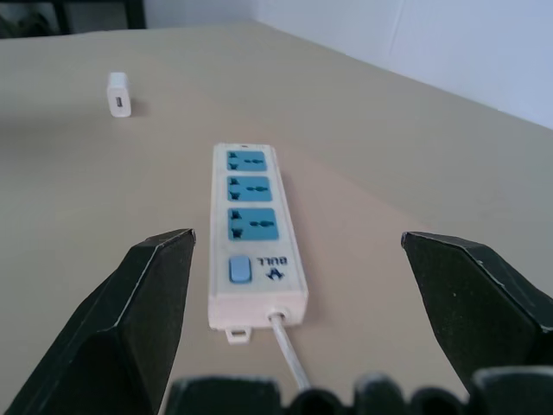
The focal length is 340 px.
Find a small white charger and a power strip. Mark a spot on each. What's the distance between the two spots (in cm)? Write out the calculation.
Small white charger: pixel (117, 94), depth ≈ 39.2 cm
Power strip: pixel (252, 230), depth ≈ 22.9 cm
Difference in the image plane ≈ 22.1 cm
Depth difference = 39.2 - 22.9 = 16.3 cm
Total distance = √(difference in the image plane² + depth difference²) = √(22.1² + 16.3²) = 27.5 cm
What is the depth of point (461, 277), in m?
0.075
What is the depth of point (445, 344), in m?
0.082
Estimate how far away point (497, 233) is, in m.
0.327
